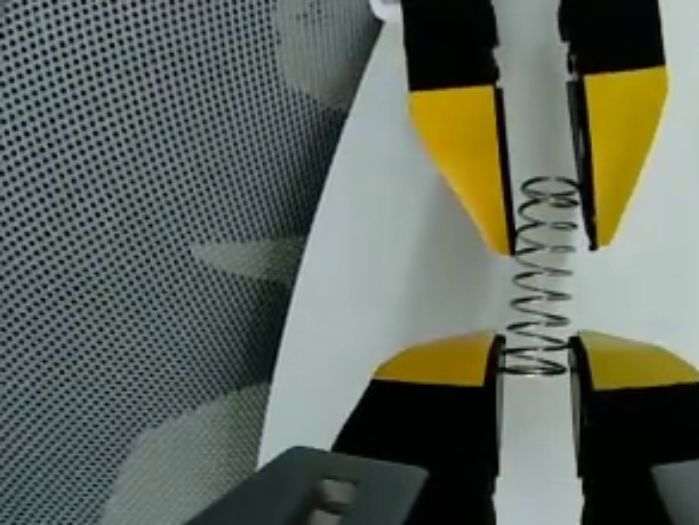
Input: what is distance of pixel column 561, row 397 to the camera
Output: 19.0 cm
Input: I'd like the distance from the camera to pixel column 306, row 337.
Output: 22.8 cm
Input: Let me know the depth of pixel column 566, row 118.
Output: 20.1 cm
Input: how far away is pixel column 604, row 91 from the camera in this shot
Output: 9.8 cm
